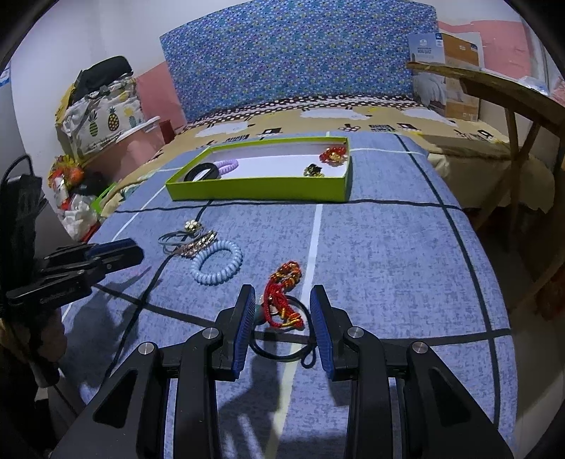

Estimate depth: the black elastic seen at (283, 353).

approx. 13.3 centimeters

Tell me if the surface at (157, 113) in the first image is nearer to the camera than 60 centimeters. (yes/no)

no

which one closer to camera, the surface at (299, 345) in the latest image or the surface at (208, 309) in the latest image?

the surface at (299, 345) in the latest image

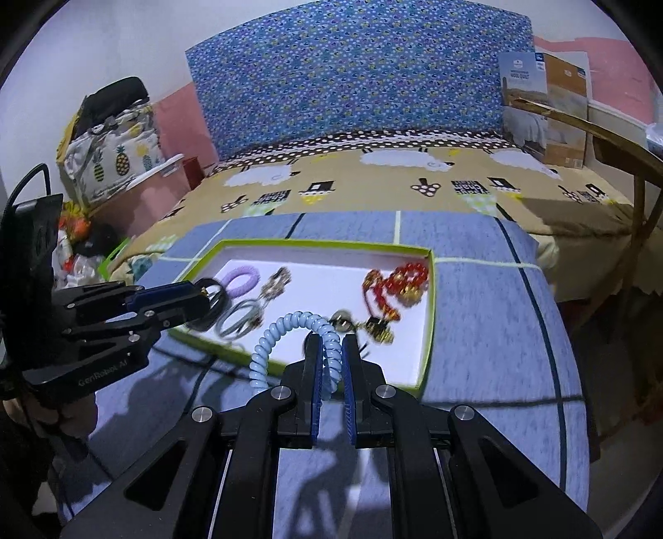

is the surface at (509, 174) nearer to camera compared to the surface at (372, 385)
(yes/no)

no

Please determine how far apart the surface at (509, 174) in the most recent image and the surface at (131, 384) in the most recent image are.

approx. 102.6 centimeters

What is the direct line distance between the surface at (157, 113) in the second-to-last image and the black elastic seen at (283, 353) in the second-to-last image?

approx. 186.9 centimeters

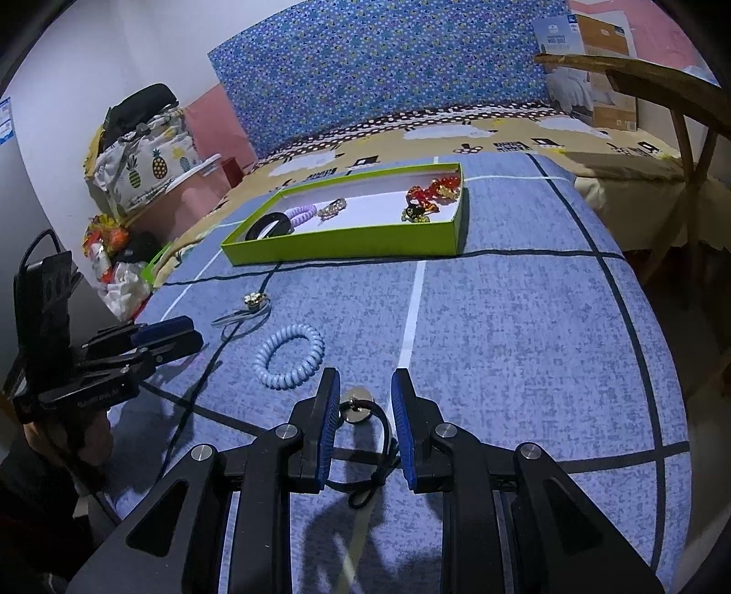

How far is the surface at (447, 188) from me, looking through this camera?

approx. 28.1 centimeters

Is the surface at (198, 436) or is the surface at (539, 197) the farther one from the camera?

the surface at (539, 197)

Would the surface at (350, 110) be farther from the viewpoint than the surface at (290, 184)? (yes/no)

yes

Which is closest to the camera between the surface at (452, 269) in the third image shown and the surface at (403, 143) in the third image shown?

the surface at (452, 269) in the third image shown

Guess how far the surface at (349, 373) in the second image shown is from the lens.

approx. 8.8 centimeters

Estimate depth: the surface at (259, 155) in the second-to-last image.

approx. 117.9 centimeters

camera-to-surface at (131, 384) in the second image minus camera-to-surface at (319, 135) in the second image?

approx. -102.2 centimeters

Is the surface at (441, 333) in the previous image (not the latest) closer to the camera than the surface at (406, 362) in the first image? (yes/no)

no

